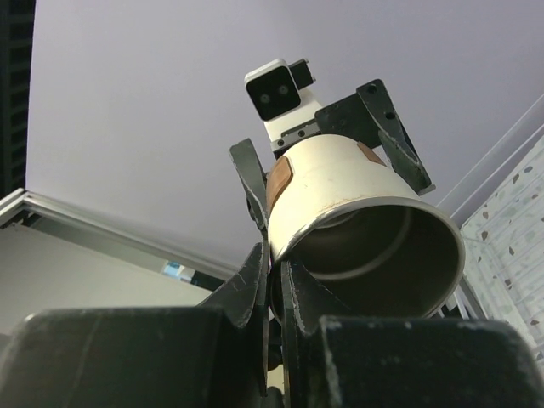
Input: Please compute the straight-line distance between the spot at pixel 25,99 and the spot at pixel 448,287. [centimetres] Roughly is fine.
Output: 295
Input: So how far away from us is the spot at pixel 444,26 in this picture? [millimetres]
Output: 553
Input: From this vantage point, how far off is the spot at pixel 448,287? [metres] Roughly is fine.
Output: 0.14
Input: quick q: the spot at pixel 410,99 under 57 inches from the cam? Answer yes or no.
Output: yes
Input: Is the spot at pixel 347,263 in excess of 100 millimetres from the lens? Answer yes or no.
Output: yes
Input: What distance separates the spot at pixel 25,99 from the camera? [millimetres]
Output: 2303
